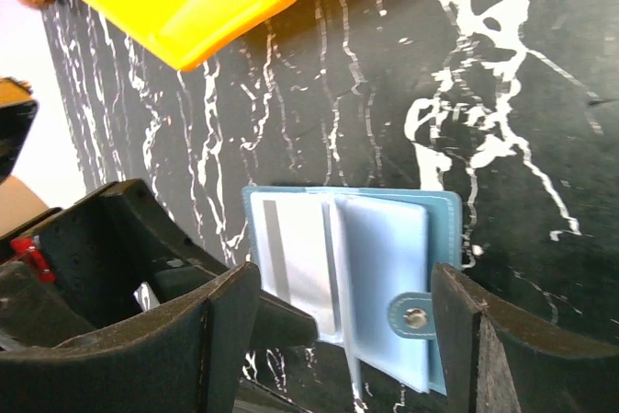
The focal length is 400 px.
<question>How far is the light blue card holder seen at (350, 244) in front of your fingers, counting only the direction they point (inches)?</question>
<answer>Around 2.1 in to go.</answer>
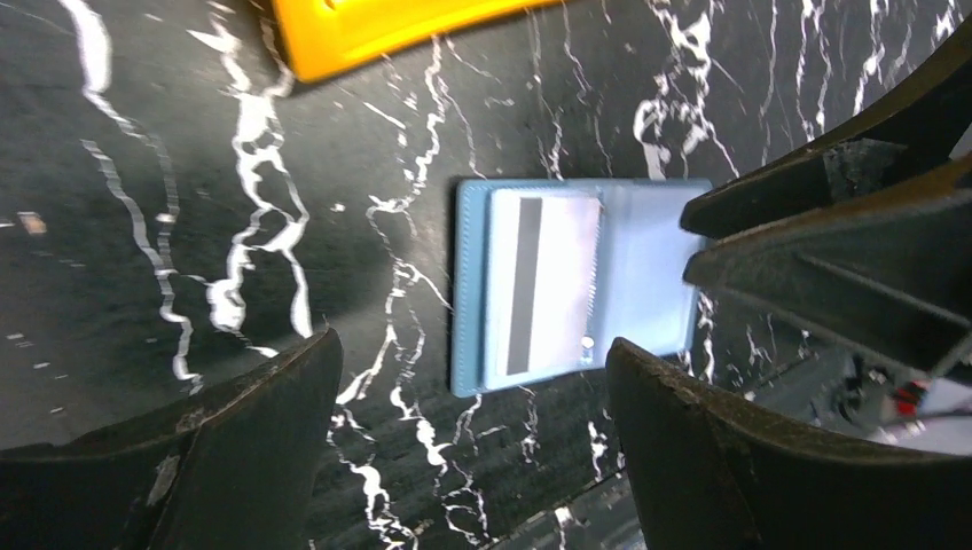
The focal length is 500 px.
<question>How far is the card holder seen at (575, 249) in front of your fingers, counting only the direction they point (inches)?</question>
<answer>Around 3.3 in to go.</answer>
